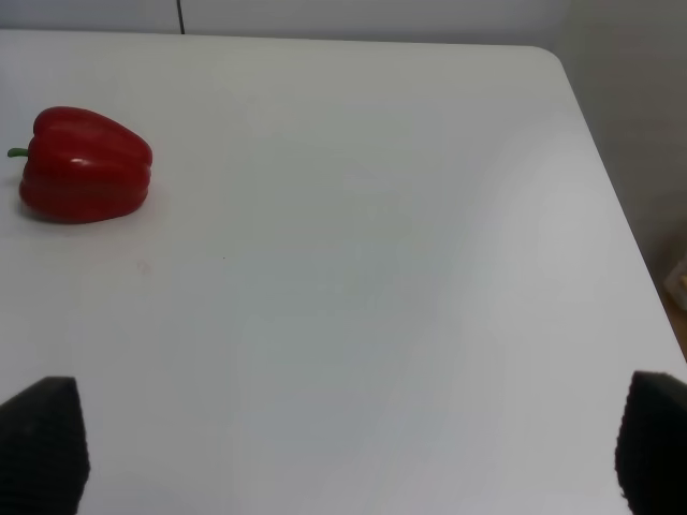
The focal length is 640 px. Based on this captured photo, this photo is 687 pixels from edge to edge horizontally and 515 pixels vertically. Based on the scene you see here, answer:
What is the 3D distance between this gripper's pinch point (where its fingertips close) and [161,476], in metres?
0.296

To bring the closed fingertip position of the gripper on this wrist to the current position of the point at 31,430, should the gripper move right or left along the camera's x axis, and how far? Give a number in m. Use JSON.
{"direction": "left", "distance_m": 0.051}

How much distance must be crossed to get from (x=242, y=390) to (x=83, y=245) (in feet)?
0.568

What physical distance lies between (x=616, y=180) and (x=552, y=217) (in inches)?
17.19

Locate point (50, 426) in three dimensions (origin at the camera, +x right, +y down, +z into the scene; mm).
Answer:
(-46, 26, 104)

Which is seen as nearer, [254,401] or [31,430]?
[31,430]

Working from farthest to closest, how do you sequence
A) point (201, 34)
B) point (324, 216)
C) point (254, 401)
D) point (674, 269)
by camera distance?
point (674, 269), point (201, 34), point (324, 216), point (254, 401)

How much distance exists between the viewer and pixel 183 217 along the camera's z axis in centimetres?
50.9

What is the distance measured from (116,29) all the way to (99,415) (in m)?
0.425

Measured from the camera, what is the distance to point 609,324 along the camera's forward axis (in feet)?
1.533

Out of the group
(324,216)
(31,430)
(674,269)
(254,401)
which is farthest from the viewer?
(674,269)

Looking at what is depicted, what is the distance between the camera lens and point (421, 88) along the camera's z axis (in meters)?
0.637

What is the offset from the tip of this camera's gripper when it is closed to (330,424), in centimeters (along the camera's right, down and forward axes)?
(-1.2, 7.1, 28.5)

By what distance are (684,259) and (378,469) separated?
86.5 cm

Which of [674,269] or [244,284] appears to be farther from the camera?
[674,269]

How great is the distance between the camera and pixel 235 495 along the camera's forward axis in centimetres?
37.5

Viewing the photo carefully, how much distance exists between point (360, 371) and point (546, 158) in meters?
0.282

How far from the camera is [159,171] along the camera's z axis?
1.772 ft

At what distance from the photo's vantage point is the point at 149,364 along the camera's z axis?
425 millimetres

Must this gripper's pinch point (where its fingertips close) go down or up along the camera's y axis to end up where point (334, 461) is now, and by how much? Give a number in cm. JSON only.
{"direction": "down", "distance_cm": 9.0}

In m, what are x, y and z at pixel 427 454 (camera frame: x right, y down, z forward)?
(0.053, 0.118, 0.397)

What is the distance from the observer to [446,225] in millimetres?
521

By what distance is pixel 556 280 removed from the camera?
0.491 m

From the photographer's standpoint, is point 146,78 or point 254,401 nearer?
point 254,401

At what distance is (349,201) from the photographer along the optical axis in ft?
1.744

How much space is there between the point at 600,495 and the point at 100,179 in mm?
387

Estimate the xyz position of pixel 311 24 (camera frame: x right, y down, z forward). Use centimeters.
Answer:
(-3.0, -24.4, 66.8)
